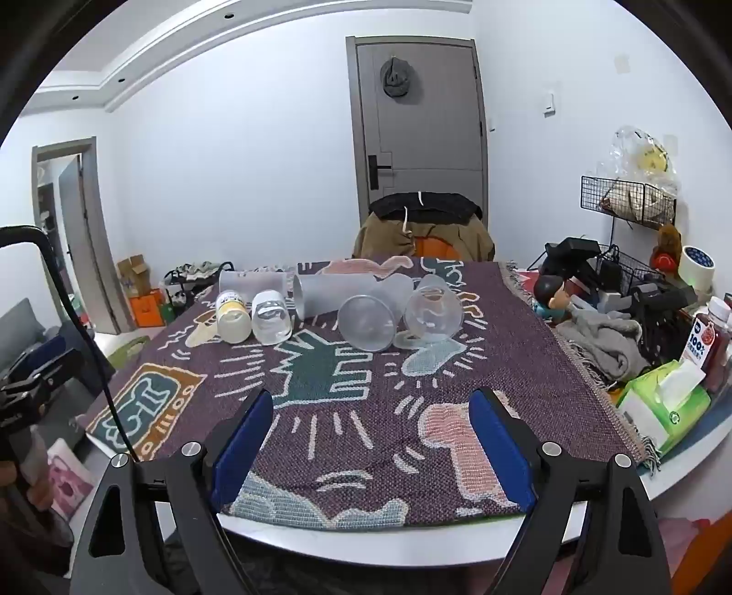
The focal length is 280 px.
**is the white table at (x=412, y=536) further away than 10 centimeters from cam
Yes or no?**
yes

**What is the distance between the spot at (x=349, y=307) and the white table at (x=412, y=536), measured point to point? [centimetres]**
30.1

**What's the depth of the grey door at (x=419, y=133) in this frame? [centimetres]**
156.3

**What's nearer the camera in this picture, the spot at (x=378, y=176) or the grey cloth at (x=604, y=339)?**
grey cloth at (x=604, y=339)

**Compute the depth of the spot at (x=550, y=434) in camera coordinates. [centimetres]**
24.1

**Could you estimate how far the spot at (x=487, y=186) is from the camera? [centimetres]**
170.3

